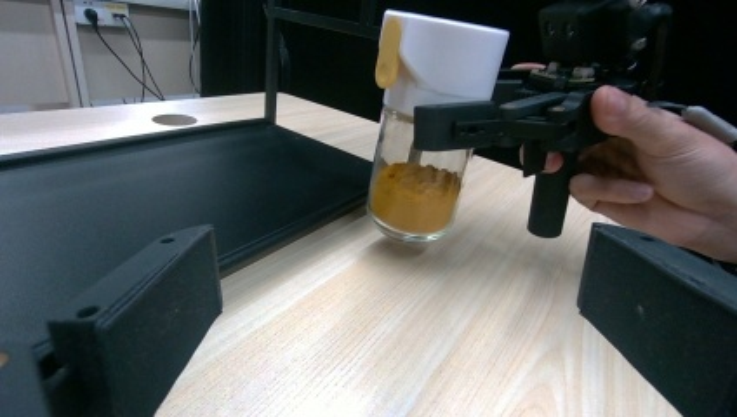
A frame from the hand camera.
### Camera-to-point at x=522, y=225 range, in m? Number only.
0.322

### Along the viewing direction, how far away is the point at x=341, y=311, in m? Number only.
0.200

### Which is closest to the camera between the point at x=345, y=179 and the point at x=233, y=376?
point at x=233, y=376

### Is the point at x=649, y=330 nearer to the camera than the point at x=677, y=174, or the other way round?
point at x=649, y=330

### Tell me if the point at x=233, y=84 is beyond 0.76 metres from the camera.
yep

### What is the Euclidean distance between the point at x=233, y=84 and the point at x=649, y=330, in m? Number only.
1.585

